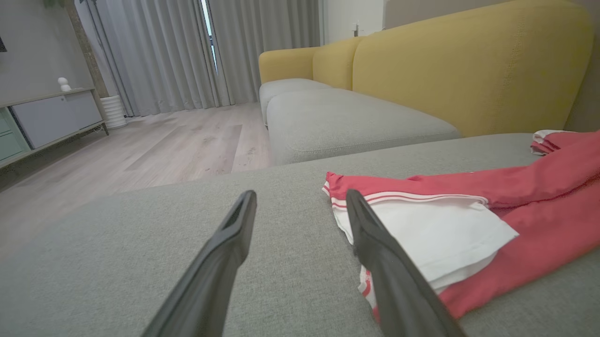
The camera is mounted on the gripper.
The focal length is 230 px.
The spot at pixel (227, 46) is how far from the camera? 3.137 metres
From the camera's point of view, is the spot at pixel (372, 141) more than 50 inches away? nope
